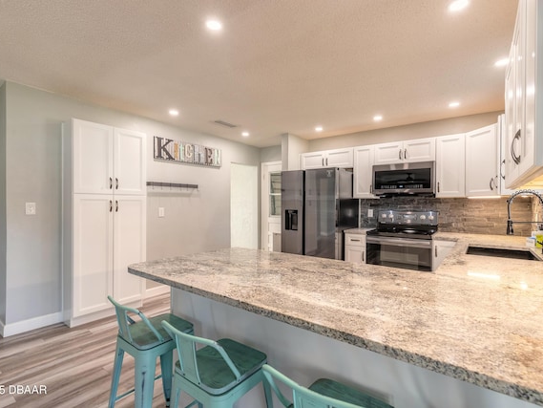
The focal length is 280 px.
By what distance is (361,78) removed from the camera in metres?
2.51

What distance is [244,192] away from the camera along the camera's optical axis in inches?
225

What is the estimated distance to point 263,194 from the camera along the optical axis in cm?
555

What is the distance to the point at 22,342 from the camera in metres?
2.58

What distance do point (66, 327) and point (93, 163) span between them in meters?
1.71

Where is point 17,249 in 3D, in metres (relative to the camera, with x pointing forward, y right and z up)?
(2.75, -2.47, -0.45)

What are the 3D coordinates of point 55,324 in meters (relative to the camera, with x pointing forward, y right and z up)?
(2.95, -2.26, -1.26)

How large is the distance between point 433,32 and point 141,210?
3317 mm

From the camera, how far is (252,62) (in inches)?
89.1

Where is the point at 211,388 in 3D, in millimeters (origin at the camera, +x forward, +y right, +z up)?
(1048, -225, -691)

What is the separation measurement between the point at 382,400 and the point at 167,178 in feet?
12.3

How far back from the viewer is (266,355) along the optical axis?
4.05 feet

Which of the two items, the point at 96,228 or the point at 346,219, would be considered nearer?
the point at 96,228

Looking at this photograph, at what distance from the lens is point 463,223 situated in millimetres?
3568

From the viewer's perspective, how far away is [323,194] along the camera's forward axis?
3864mm

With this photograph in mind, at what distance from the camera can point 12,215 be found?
8.91 feet

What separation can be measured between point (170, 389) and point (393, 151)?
11.7ft

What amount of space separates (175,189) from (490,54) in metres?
3.80

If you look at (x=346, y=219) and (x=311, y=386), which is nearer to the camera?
(x=311, y=386)

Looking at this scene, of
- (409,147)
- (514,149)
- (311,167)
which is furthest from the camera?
(311,167)

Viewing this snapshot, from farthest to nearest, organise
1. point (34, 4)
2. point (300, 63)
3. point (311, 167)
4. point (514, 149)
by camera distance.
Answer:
point (311, 167)
point (300, 63)
point (34, 4)
point (514, 149)

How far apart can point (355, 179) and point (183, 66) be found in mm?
2715

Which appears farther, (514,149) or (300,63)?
(300,63)
